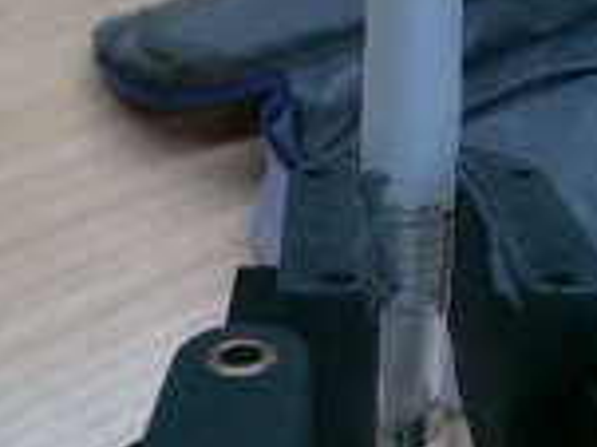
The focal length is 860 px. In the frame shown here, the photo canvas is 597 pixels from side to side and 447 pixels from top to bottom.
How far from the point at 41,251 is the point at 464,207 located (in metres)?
0.18

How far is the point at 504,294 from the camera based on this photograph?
0.08 meters

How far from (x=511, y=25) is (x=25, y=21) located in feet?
0.63

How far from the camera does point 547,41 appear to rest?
31.8 centimetres

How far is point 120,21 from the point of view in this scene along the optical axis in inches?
12.03

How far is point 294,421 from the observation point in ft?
0.21

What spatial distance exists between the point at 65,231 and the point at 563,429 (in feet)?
0.68

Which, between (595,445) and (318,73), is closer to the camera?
(595,445)

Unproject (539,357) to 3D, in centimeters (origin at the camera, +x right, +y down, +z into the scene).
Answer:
(2.1, 1.2, 7.6)

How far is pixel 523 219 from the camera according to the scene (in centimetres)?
8.8

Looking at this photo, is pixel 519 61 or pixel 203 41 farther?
pixel 519 61

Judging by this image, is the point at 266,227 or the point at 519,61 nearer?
the point at 266,227

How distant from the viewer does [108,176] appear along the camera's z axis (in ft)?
0.92

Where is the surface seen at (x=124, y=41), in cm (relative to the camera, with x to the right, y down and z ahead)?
(-5.9, -6.3, 29.4)

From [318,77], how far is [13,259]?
0.347 ft

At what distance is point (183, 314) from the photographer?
24.0cm

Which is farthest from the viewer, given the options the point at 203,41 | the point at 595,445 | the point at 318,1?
the point at 318,1

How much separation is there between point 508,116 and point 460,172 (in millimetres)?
202

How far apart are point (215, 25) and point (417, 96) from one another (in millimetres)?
205

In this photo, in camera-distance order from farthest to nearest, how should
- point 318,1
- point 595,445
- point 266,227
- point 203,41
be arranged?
point 318,1, point 203,41, point 266,227, point 595,445

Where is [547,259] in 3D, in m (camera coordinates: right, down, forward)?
(0.023, 0.003, 0.080)

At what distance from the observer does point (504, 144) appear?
284mm

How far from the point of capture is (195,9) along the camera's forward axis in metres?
0.30
